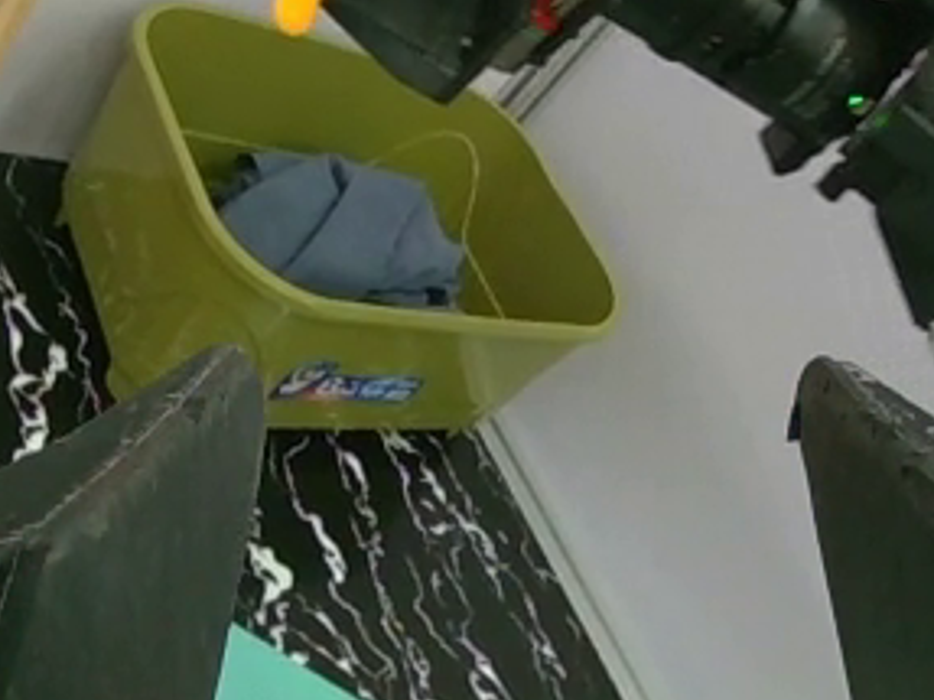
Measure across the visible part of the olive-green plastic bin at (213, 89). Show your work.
Physical size ≈ 41.5 cm
Edge pixels: (68, 174), (607, 326)
Apparent size = √((607 − 68)² + (326 − 174)²) = 560 px
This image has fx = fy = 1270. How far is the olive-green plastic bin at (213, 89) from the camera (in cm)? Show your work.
Depth = focal length × physical size / apparent size = 1270 × 41.5 / 560 = 94.1 cm
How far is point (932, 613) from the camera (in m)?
0.10
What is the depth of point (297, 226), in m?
0.91
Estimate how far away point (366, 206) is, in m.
0.97
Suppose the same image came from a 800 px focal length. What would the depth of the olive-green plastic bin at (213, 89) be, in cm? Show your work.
Depth = focal length × physical size / apparent size = 800 × 41.5 / 560 = 59.3 cm
